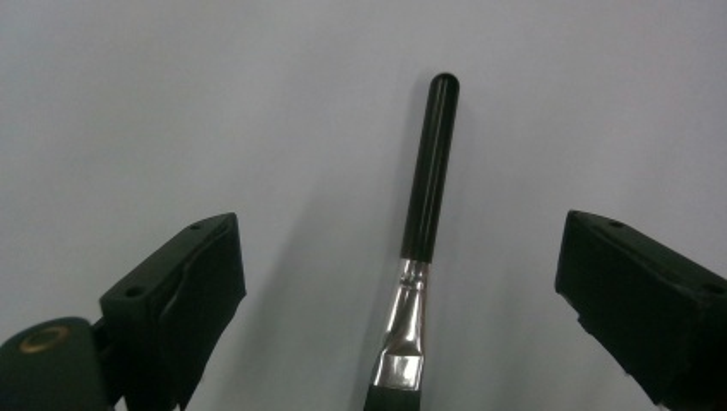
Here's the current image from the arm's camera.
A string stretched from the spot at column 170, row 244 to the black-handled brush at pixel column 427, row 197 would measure 0.088 m.
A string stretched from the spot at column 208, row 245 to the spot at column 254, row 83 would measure 0.090 m.
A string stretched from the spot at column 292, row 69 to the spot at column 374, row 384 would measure 0.124 m.
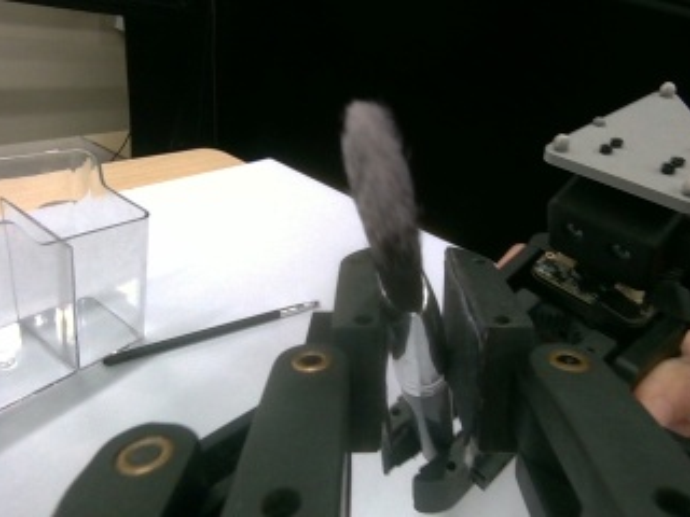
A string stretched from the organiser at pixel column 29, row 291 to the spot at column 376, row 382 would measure 0.195 m.
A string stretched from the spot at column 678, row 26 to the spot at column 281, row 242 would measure 0.763 m.
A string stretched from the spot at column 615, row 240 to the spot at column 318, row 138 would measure 1.033 m.
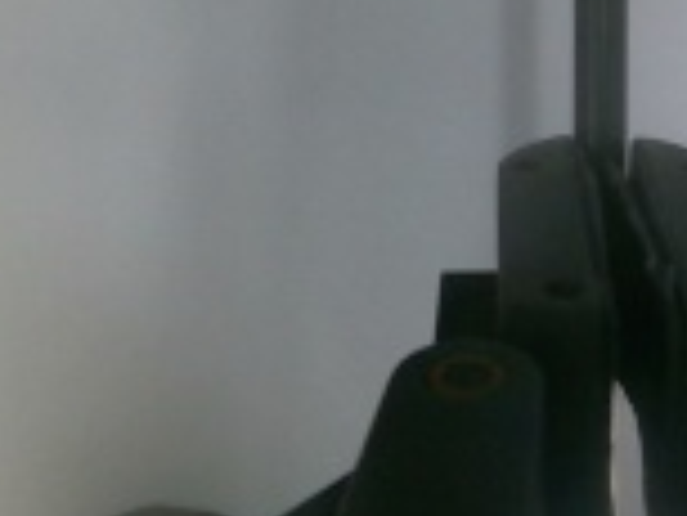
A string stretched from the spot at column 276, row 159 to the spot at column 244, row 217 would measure 0.012 m.
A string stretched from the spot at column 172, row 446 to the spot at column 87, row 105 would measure 0.065 m.
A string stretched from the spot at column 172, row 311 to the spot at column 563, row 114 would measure 0.079 m.
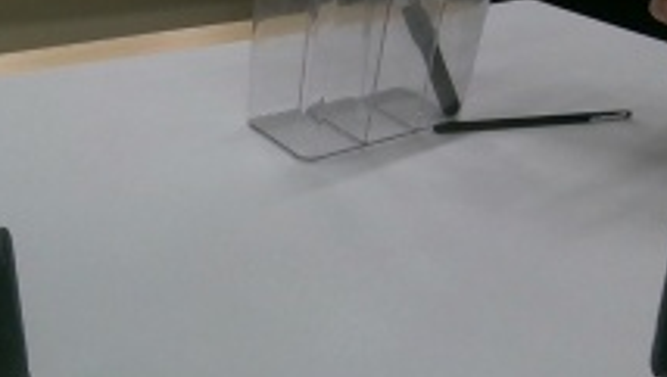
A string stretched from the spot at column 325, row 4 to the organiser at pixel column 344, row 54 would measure 0.030 m.
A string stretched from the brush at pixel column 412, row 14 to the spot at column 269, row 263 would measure 0.157 m.
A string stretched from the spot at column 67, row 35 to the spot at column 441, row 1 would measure 1.329 m.
